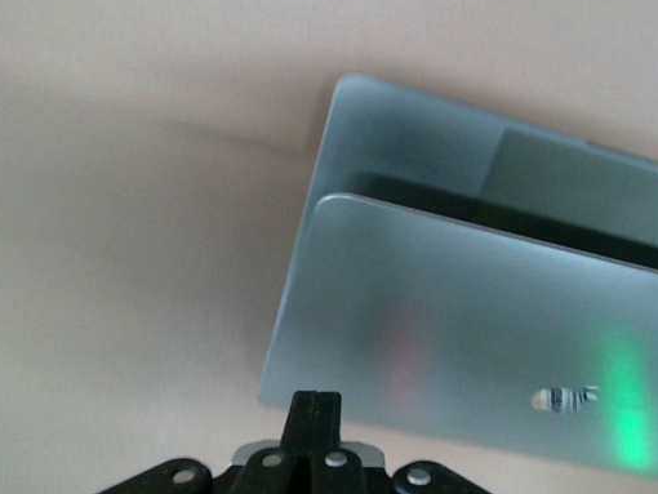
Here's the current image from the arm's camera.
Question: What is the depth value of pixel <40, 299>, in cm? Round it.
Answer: around 30 centimeters

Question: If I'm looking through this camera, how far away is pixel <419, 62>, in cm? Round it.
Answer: around 23 centimeters

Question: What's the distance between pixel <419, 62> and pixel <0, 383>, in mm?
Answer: around 320 millimeters

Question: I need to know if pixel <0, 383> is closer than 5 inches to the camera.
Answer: nope

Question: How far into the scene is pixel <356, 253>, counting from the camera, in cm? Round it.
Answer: around 24 centimeters

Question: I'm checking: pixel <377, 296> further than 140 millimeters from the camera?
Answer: yep

